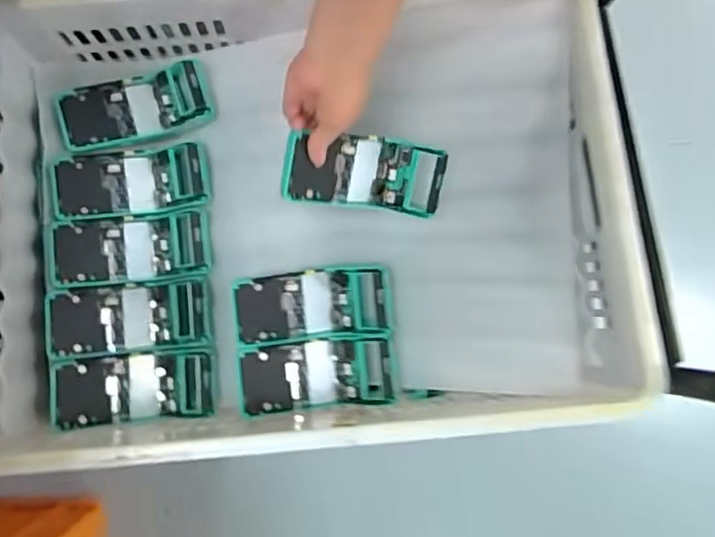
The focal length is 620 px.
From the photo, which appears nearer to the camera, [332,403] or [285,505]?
[332,403]

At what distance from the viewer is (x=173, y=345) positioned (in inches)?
27.67

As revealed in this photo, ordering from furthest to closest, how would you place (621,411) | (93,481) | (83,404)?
1. (93,481)
2. (83,404)
3. (621,411)

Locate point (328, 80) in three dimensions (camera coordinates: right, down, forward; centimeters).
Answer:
(-2.4, -15.6, 49.8)

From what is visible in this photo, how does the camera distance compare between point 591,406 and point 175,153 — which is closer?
point 591,406

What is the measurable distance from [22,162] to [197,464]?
658mm

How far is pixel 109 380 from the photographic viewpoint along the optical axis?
688 millimetres

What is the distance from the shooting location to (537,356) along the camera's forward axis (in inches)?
26.40

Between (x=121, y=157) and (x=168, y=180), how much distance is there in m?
0.06

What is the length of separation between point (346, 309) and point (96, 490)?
2.144ft

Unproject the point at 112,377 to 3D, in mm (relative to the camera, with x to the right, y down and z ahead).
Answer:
(-275, 120, 689)

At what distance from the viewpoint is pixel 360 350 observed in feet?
2.32

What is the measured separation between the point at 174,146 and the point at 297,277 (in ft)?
0.73

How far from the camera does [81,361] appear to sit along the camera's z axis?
0.67m

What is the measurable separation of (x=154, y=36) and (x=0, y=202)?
0.25m

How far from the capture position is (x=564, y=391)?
2.140 feet

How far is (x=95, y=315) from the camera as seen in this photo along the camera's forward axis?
2.245ft

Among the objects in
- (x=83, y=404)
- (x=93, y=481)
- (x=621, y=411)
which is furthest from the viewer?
(x=93, y=481)

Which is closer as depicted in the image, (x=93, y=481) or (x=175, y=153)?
(x=175, y=153)

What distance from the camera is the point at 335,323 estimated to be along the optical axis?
717 mm

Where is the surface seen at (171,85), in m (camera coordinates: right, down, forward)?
(-0.227, -0.222, 0.717)

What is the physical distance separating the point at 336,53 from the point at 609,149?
0.32 m

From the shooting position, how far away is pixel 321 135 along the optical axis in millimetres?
563
